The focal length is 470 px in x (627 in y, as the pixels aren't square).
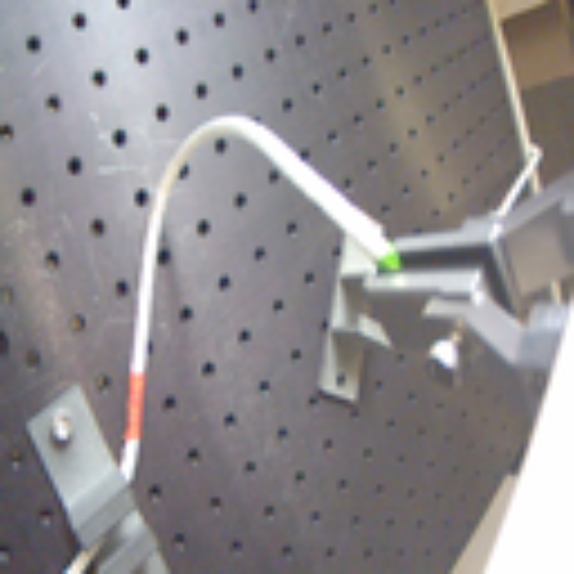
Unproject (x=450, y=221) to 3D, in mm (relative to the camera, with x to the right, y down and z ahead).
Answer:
(126, -41, 359)

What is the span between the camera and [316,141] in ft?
0.928

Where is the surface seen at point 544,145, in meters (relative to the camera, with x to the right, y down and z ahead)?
(0.582, -0.250, 0.959)

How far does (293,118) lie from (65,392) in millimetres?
171

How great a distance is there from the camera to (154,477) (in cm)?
22.2

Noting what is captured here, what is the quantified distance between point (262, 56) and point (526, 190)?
0.315 meters

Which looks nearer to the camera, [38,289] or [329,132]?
[38,289]

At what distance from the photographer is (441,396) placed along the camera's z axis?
1.149ft

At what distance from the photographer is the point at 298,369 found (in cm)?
27.3

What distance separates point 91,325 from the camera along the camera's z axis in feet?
0.676

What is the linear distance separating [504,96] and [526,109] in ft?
2.269

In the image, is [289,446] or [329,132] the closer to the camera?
[289,446]

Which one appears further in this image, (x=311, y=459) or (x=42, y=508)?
(x=311, y=459)

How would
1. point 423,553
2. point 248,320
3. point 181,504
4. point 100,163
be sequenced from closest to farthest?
point 100,163 → point 181,504 → point 248,320 → point 423,553

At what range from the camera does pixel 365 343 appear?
0.923 ft

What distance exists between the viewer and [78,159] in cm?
20.3

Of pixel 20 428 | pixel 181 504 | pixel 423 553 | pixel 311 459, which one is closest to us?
pixel 20 428

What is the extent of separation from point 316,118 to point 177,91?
91mm

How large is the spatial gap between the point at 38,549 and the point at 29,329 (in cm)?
7.8

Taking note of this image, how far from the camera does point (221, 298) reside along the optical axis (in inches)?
9.68

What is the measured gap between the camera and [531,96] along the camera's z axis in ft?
3.211

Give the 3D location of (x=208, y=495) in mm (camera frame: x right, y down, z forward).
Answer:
(-44, 82, 239)

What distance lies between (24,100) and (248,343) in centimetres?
14.8
